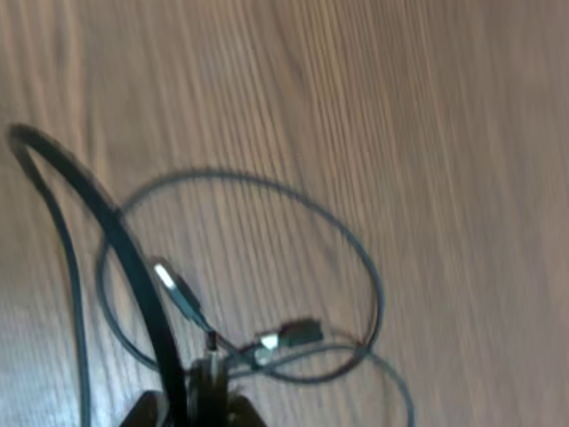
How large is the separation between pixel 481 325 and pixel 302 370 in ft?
0.435

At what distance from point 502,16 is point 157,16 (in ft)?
0.793

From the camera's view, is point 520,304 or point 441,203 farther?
point 520,304

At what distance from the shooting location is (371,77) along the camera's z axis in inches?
12.80

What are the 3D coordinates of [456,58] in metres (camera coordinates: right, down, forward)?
(0.108, -0.099, 0.358)

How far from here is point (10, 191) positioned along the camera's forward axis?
0.223m

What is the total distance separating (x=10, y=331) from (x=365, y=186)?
20.9 centimetres

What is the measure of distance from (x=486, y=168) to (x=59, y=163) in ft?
0.876

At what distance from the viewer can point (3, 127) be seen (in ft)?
0.734

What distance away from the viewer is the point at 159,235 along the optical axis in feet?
0.841

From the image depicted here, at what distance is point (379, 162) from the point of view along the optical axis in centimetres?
32.3

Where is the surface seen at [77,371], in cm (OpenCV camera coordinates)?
(-9.8, 7.5, 23.2)

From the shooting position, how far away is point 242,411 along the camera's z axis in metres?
0.082

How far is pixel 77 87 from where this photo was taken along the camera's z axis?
0.793 feet

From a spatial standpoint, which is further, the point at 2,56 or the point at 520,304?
the point at 520,304

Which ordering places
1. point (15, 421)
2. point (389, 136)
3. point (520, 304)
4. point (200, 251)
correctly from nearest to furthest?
point (15, 421)
point (200, 251)
point (389, 136)
point (520, 304)

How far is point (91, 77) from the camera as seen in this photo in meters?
0.245

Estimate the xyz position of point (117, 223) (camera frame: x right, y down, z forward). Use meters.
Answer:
(-0.082, 0.005, 0.246)

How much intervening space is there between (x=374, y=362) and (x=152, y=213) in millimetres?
158

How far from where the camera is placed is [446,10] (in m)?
0.358

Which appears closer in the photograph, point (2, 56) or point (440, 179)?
point (2, 56)

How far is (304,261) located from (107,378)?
0.123 metres

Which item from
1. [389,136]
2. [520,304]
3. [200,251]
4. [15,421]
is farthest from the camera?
[520,304]
